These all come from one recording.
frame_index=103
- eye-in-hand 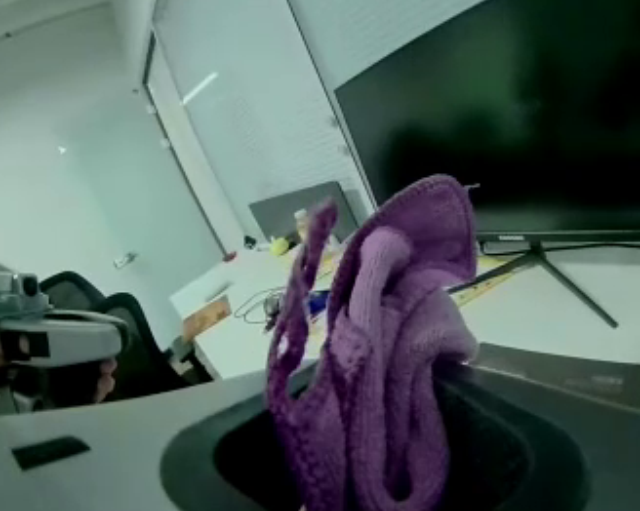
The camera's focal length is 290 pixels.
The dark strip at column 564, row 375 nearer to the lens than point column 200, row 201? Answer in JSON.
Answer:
{"estimate": true}
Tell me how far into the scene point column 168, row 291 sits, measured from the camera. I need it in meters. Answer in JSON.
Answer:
{"estimate_m": 2.70}
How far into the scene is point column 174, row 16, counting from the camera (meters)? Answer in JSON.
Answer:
{"estimate_m": 1.29}
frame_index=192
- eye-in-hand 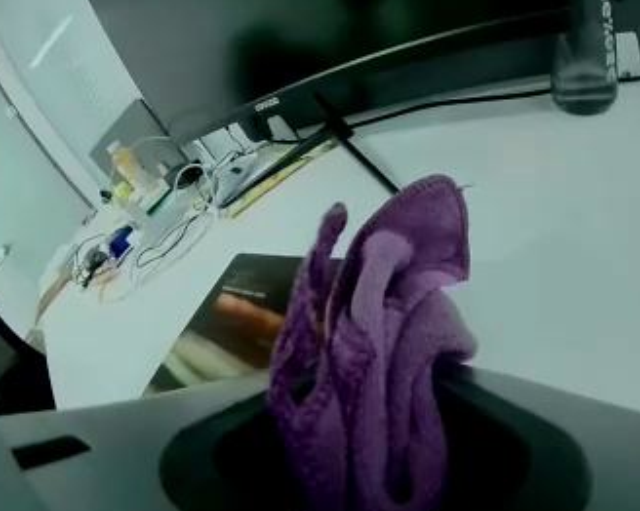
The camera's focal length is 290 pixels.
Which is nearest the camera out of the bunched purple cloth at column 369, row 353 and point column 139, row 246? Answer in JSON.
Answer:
{"estimate": "bunched purple cloth at column 369, row 353"}
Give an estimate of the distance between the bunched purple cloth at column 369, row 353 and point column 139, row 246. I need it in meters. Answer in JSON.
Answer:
{"estimate_m": 0.57}
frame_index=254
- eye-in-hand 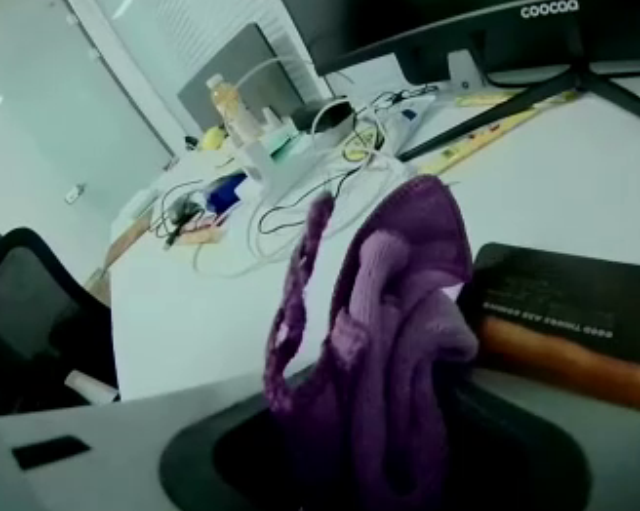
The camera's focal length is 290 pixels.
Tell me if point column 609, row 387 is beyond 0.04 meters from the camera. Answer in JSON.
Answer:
{"estimate": true}
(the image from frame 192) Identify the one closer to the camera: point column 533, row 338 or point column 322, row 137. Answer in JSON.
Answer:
{"estimate": "point column 533, row 338"}
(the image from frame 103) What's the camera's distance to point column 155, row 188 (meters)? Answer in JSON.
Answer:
{"estimate_m": 2.55}
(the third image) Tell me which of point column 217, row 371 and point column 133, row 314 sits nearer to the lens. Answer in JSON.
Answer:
{"estimate": "point column 217, row 371"}
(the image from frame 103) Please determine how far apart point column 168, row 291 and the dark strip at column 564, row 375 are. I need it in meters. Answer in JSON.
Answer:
{"estimate_m": 2.97}
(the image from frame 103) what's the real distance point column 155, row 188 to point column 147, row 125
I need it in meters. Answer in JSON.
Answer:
{"estimate_m": 0.57}
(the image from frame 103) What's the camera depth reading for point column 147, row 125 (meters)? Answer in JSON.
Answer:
{"estimate_m": 2.43}
